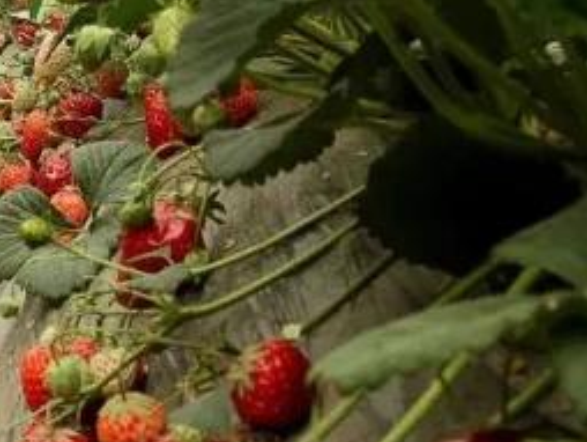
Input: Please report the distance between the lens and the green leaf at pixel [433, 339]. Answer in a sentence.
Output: The camera is separated from the green leaf at pixel [433, 339] by 59.7 cm.
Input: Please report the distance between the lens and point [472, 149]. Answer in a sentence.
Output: The camera is separated from point [472, 149] by 80.9 cm.
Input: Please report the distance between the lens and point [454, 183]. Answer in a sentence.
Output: The camera is separated from point [454, 183] by 80.6 cm.
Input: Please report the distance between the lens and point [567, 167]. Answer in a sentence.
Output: The camera is separated from point [567, 167] by 79.5 cm.
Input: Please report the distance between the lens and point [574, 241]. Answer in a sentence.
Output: The camera is separated from point [574, 241] by 65.6 cm.
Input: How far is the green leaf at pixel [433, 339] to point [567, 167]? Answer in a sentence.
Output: In the real scene, the green leaf at pixel [433, 339] and point [567, 167] are separated by 21.6 cm, point to point.
